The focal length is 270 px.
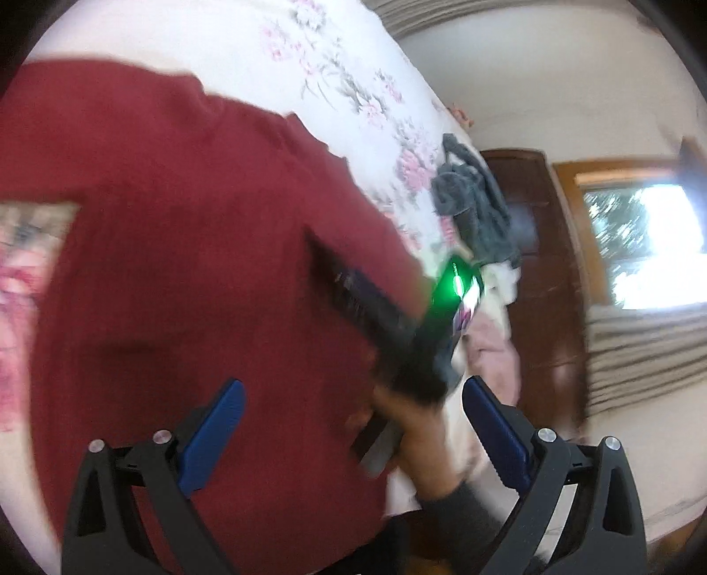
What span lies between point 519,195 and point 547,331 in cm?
75.9

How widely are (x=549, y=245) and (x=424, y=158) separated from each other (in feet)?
2.95

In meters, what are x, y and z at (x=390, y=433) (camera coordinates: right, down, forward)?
(0.034, 0.119, 0.226)

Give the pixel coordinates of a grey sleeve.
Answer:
(460, 509)

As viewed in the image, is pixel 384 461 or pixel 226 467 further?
pixel 384 461

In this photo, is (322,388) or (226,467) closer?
(226,467)

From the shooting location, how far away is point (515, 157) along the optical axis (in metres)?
1.28

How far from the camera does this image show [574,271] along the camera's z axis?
1013 millimetres

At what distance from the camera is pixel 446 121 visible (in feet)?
3.31

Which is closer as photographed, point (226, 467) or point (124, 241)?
point (124, 241)

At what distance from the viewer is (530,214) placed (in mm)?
1179

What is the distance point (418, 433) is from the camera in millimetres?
213

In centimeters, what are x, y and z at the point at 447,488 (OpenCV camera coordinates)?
(9.4, 18.5, 21.2)

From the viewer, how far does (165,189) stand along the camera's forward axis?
162 mm

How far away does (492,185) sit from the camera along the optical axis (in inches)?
35.22

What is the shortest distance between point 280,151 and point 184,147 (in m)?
0.12

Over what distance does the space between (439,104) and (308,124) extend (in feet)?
3.59

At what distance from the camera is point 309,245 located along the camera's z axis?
29.5 cm
